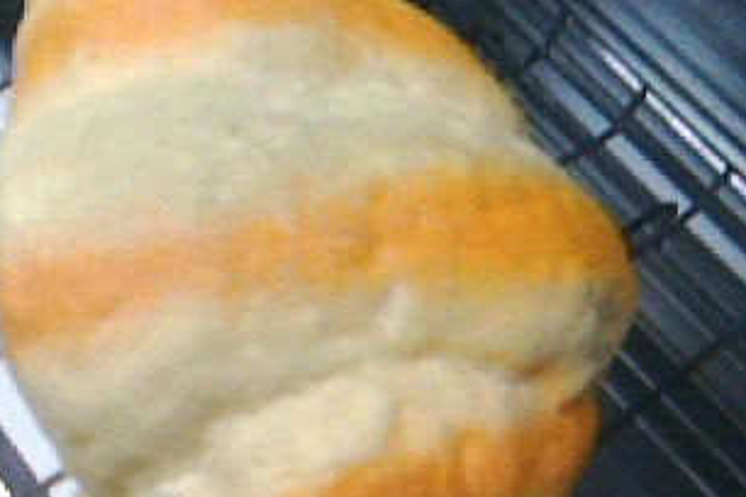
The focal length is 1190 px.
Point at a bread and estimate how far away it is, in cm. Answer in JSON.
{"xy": [310, 310], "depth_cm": 10.4}
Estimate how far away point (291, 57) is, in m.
0.114
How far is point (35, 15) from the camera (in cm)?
12.7
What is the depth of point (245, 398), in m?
0.106
